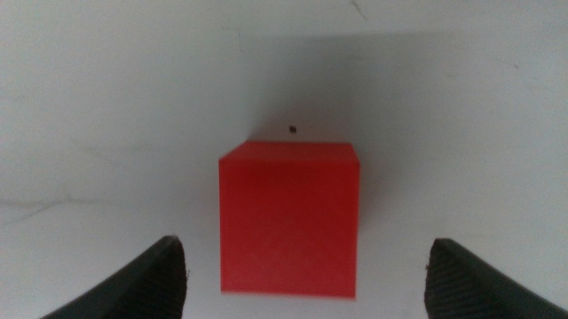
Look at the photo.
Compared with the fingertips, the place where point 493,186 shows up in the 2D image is higher.
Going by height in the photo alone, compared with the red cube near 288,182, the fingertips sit lower.
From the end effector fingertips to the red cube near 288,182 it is 3.4 cm.
